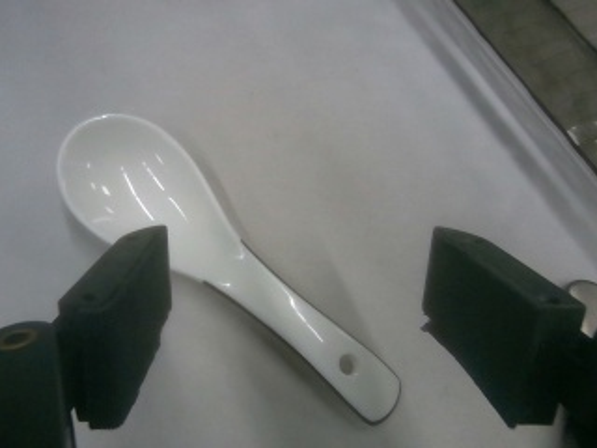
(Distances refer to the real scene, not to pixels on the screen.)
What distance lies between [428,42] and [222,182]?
11.6 centimetres

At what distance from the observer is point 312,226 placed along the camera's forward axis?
0.492ft

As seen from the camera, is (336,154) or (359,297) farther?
(336,154)

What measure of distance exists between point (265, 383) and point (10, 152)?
132 mm

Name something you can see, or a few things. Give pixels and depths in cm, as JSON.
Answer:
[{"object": "white ceramic spoon", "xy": [211, 252], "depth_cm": 13.8}]

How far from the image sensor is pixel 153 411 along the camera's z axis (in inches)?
4.76

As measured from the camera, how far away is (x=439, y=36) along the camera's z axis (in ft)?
0.631

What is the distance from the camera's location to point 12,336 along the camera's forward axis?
0.058 metres

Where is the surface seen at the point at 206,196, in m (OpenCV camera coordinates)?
(-0.033, -0.010, 0.143)

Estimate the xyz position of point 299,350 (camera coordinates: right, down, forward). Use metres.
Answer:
(0.000, 0.038, 0.124)

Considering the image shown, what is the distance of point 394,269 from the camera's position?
0.481 feet

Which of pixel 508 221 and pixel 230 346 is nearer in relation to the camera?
pixel 230 346

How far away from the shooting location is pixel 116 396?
64 millimetres

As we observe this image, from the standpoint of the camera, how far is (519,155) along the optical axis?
0.171 m

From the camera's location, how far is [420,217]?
6.13 inches

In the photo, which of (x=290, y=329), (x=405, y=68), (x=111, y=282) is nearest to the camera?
(x=111, y=282)

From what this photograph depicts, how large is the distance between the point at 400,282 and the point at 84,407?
10.8 centimetres

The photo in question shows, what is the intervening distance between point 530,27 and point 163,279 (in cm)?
17.0
